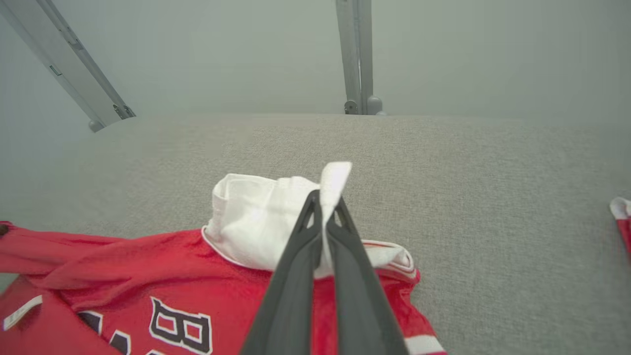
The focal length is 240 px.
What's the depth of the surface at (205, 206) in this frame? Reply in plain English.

The surface at (205, 206) lies at roughly 266 mm from the camera.

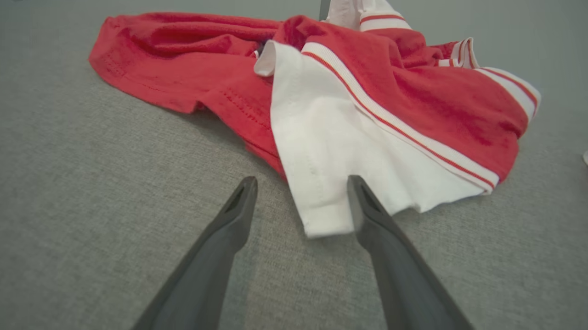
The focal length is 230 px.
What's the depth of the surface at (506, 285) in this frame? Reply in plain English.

The surface at (506, 285) lies at roughly 105 mm from the camera.

